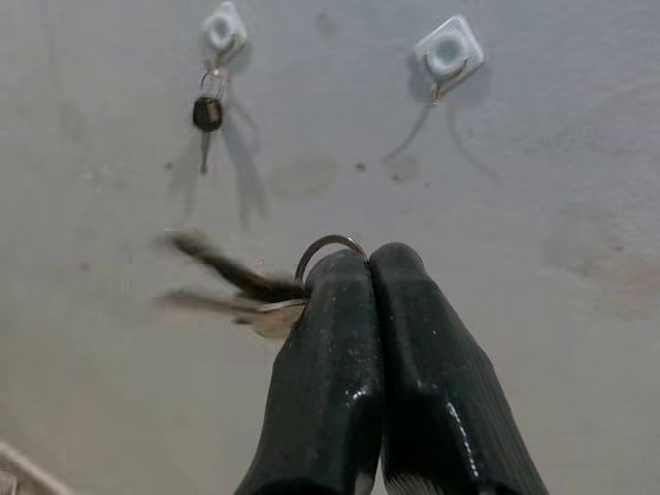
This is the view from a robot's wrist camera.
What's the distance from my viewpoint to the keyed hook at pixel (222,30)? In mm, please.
422 millimetres.

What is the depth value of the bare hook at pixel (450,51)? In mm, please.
338 millimetres or so.

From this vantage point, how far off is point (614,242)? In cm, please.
Its depth is about 33.0 centimetres.

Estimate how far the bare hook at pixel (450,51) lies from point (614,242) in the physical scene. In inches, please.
Straight line: 8.0 inches.

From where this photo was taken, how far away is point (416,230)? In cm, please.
Maybe 39.9 centimetres.

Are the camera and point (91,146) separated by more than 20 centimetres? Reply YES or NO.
YES.

